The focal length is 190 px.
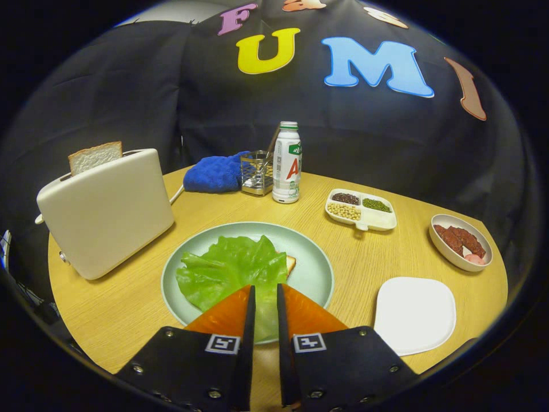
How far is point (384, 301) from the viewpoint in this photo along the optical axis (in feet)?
0.557

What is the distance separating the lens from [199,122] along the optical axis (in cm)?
82.6

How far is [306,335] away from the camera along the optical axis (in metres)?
0.064

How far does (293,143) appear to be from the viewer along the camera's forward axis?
0.374 meters

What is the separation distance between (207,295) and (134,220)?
17.3cm

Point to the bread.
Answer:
(290,263)

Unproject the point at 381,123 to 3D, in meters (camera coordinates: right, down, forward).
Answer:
(0.331, -0.295, 0.455)

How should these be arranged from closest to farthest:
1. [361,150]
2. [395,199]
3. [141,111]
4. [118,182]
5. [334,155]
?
[118,182]
[395,199]
[361,150]
[334,155]
[141,111]

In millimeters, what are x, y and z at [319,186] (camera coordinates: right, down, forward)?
(135, -67, 550)

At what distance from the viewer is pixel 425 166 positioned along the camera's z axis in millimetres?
438

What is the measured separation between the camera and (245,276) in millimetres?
181

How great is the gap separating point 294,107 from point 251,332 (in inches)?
27.59

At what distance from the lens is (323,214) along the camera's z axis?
15.59 inches

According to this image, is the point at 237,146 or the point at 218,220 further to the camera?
the point at 237,146

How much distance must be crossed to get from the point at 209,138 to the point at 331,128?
1.956 ft

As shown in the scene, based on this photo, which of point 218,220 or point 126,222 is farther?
point 218,220

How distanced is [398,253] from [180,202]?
483mm

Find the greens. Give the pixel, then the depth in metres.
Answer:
(231, 272), 0.180 metres

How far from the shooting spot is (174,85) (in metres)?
0.756
